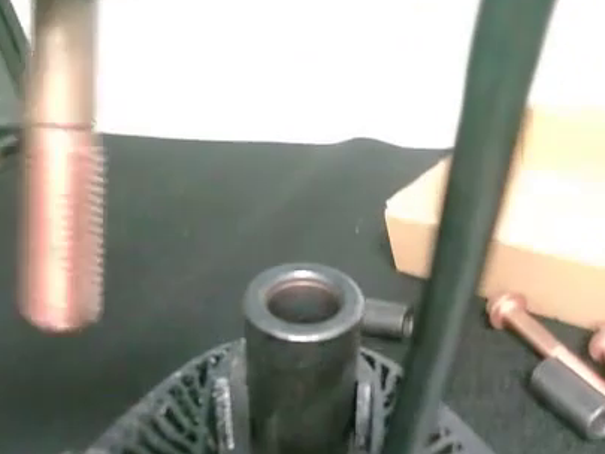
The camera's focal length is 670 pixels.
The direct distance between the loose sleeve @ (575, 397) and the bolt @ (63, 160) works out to 22 centimetres.
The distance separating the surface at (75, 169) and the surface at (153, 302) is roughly 32 centimetres.
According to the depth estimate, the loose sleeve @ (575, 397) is 25 centimetres from the camera.
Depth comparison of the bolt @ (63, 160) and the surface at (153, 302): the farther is the surface at (153, 302).
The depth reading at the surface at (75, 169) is 10 centimetres.
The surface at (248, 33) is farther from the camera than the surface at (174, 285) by 12 centimetres.
